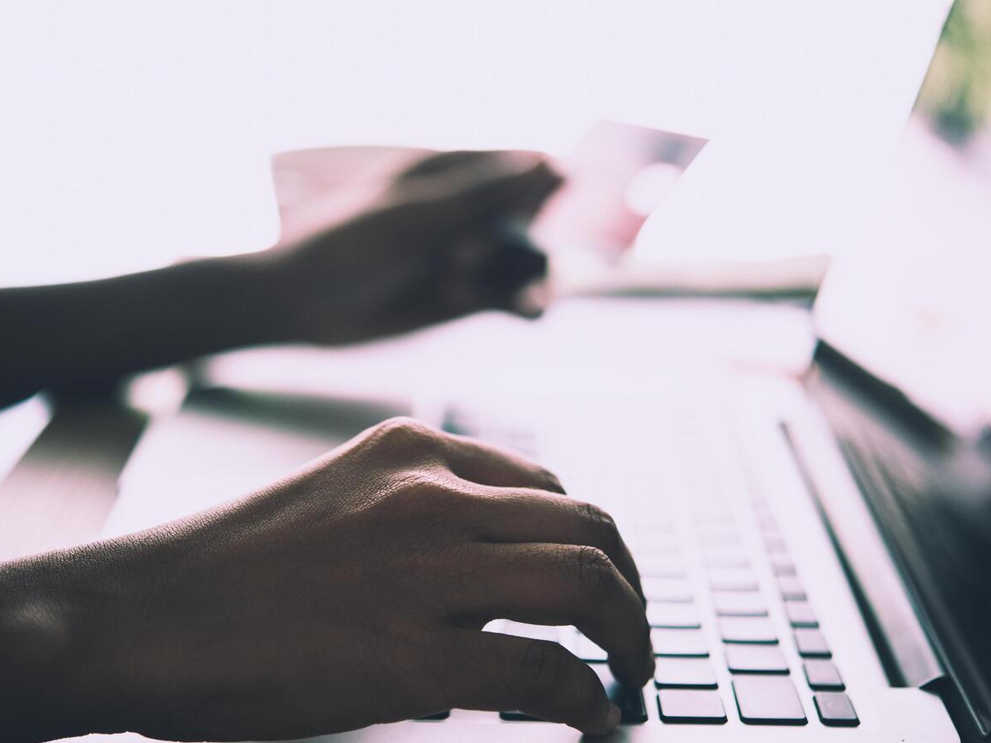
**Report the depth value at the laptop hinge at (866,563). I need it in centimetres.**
About 28.7 cm.

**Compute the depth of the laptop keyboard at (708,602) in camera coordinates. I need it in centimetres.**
About 27.4 cm.

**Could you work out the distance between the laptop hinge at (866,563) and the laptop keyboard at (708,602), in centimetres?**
About 5.1 cm.

